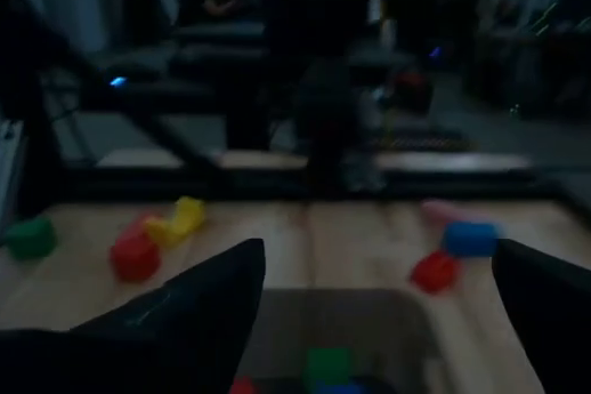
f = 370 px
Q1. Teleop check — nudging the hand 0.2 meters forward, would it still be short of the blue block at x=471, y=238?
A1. Yes

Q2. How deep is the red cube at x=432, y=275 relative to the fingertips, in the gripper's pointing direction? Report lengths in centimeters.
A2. 22.5 centimeters

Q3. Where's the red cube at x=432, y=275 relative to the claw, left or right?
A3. Right

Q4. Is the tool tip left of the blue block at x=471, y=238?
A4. Yes

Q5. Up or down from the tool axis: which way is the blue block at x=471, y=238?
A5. Down

